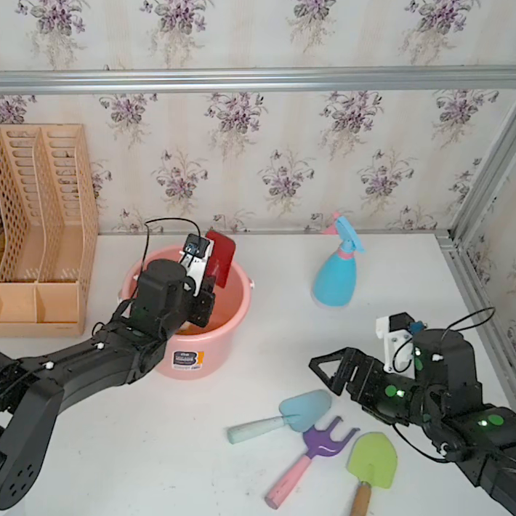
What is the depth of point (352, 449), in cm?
90.4
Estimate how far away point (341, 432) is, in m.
0.917
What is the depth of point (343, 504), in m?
0.846
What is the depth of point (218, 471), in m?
0.890
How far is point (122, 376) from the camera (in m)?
0.665
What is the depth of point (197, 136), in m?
1.098
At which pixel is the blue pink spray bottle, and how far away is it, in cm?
(335, 286), 110.0 cm
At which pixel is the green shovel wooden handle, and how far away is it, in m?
(372, 457), 0.889 m
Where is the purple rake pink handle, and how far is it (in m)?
(316, 442), 0.910 m
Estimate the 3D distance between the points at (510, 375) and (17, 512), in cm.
93.0
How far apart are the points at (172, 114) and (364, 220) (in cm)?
52.4
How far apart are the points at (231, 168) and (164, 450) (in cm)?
60.0
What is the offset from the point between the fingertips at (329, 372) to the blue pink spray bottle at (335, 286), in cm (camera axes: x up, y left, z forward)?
13.0, -8.8, 28.9
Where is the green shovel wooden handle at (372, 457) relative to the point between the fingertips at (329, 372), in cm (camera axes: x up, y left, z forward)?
-15.5, -9.2, 7.8
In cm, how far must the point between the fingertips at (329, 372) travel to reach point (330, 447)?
16.1
